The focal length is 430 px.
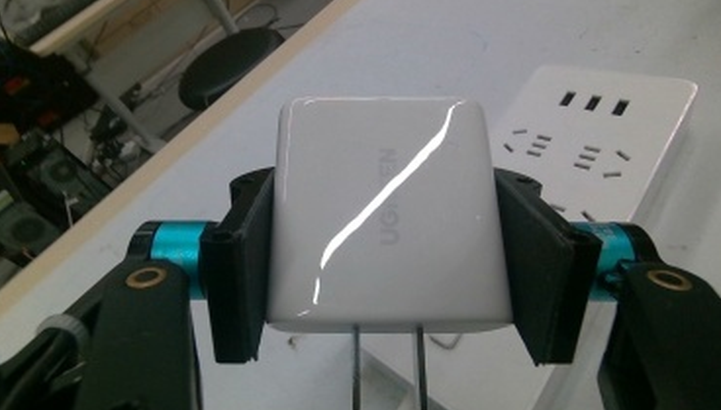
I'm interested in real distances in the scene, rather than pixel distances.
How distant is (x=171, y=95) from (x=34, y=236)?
41.14 inches

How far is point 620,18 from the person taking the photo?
12.95 inches

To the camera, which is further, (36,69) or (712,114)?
(36,69)

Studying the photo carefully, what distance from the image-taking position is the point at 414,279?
7.2cm

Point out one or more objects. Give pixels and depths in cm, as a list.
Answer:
- white charger [383, 216]: 7.6 cm

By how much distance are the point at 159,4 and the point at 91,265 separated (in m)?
2.137

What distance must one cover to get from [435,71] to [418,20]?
0.312 feet

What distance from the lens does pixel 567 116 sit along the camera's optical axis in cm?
24.6

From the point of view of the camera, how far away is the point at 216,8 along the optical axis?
69.03 inches

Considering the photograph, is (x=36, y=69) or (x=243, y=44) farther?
(x=36, y=69)

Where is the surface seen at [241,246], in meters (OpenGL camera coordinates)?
(-0.018, -0.006, -0.063)

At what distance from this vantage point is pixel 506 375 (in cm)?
17.3

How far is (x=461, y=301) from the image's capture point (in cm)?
7.2

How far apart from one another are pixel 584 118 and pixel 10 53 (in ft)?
8.943

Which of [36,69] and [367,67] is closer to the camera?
[367,67]

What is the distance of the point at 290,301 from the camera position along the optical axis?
0.234 ft

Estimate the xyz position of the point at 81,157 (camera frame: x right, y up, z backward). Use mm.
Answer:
(-1353, 228, -1992)

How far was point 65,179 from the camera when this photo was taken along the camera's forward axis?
4.623 ft
